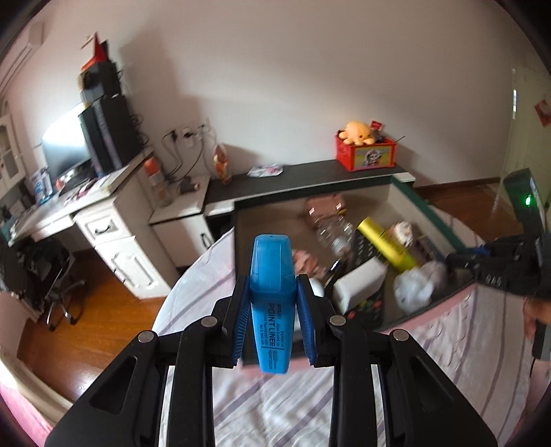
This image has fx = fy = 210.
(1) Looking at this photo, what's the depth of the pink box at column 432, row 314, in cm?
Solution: 15.0
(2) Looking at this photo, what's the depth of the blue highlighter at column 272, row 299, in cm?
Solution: 10.2
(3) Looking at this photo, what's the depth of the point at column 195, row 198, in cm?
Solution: 101.4
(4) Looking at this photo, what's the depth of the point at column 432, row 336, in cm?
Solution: 15.9
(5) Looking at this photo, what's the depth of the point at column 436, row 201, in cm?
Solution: 139.4
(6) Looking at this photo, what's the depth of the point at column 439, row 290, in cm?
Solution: 16.3
